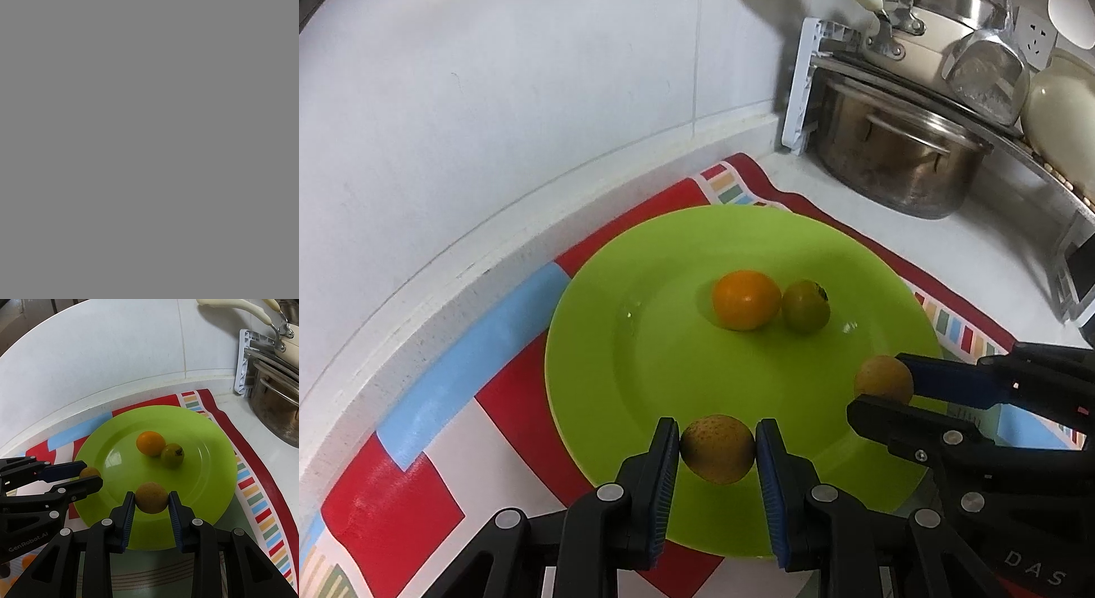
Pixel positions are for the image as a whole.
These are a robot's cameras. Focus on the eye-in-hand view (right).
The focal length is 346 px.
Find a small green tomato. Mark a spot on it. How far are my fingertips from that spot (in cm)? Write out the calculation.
Where the fingertips would meet: pixel (716, 430), depth ≈ 13.1 cm
Small green tomato: pixel (805, 307), depth ≈ 17.8 cm
Ahead = object depth − fingertip depth = 17.8 − 13.1 = 4.7 cm
Right of the fingertips ≈ 4.7 cm
Down from the fingertips ≈ -5.3 cm
Distance = √(ahead² + right² + down²) = √(4.7² + 4.7² + (-5.3)²) = 8.5 cm
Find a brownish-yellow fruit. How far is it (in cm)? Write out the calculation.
Pixel: (719, 448)
Edge pixels: (718, 413), (718, 485)
Span in pixels = 485 − 413 = 72 px
Real span ≈ 2.5 cm
Distance = focal length × real span ÷ span in pixels = 346 × 2.5 ÷ 72 = 12.0 cm
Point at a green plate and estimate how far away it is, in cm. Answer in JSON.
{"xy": [621, 387], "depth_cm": 16.0}
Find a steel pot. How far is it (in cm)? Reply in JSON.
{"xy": [896, 151], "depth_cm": 25.1}
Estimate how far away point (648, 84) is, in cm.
18.6
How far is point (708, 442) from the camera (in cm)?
11.1
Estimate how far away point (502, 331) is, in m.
0.17
